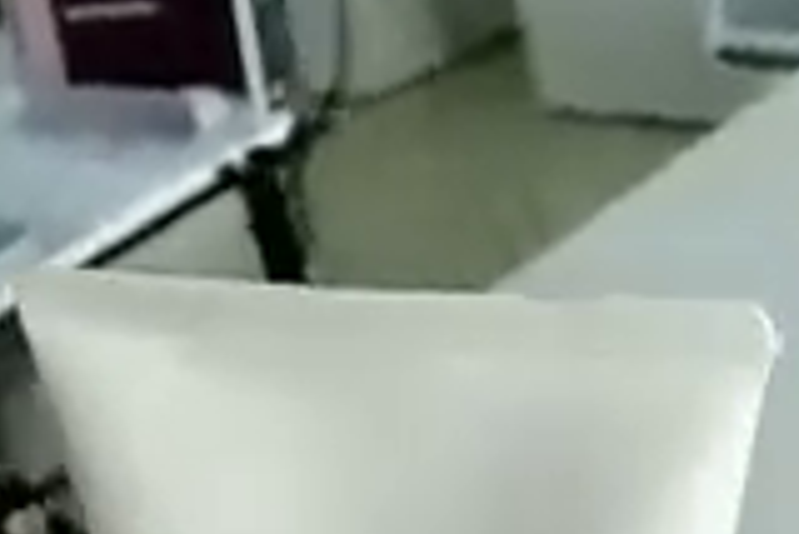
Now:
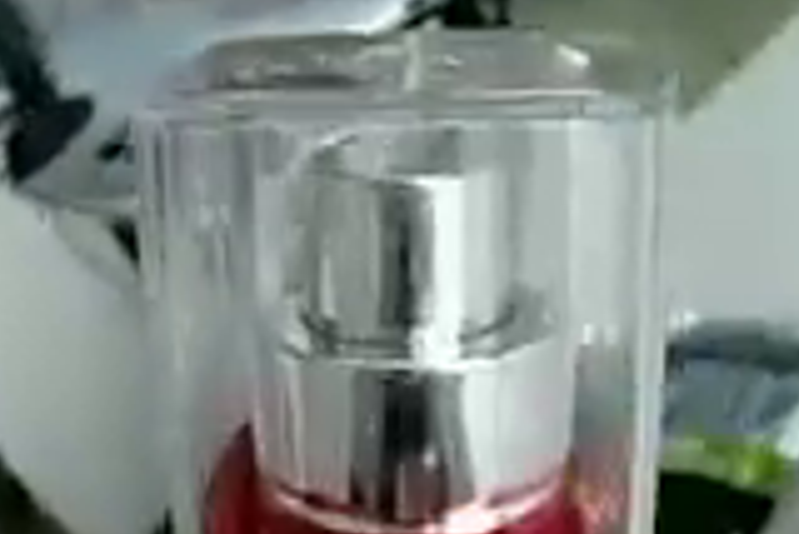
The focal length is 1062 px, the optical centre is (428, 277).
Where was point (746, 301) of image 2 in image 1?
hidden
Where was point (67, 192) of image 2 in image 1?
out of view
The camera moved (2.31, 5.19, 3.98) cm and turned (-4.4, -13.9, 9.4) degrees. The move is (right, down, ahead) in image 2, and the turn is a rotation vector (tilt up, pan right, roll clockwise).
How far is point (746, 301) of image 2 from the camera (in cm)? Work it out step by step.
Match in image 1: hidden, so can't triangulate
Depth by eye ≈ 41.8 cm
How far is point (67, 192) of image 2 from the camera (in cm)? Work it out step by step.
Match in image 1: out of view, so can't triangulate
Depth by eye ≈ 62.1 cm
